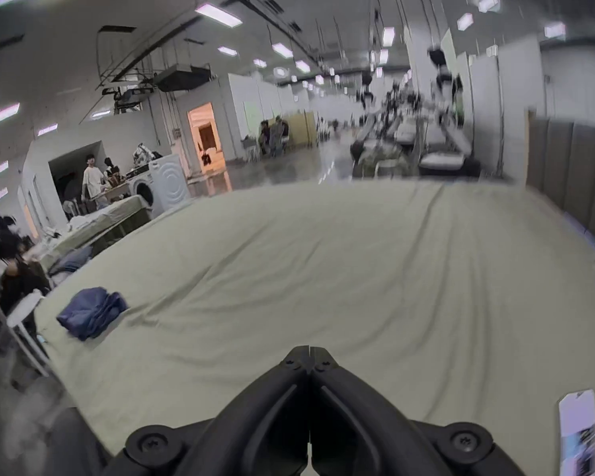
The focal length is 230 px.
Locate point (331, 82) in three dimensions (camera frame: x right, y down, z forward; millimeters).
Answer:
(1101, -5329, 6572)

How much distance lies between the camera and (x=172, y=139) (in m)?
6.54

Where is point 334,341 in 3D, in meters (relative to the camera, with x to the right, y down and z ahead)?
(0.049, 0.137, 0.278)

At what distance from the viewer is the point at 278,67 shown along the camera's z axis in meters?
6.60

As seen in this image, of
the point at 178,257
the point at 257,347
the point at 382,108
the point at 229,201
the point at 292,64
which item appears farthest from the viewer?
the point at 292,64

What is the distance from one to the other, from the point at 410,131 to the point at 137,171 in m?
5.17

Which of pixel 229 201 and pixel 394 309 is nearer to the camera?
pixel 394 309

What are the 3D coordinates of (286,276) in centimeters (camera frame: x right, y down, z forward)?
(-2.1, 7.3, 42.9)

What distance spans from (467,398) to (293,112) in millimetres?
8350

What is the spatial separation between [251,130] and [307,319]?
7.92 metres

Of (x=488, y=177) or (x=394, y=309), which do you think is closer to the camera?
(x=394, y=309)

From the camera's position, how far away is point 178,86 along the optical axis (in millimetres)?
5402

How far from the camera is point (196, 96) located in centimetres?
627.3

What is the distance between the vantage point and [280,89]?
694.0cm

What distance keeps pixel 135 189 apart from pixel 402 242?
3.14m

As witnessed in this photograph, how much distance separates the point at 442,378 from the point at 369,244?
322 mm

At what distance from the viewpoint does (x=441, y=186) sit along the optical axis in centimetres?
78.0

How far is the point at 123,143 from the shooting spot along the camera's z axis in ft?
17.24

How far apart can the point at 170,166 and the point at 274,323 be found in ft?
9.80

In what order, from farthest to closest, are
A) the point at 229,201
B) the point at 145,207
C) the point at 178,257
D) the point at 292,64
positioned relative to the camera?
1. the point at 292,64
2. the point at 145,207
3. the point at 229,201
4. the point at 178,257

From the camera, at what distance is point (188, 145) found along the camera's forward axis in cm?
706.7

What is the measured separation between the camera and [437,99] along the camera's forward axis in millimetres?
1777

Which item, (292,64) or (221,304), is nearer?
(221,304)
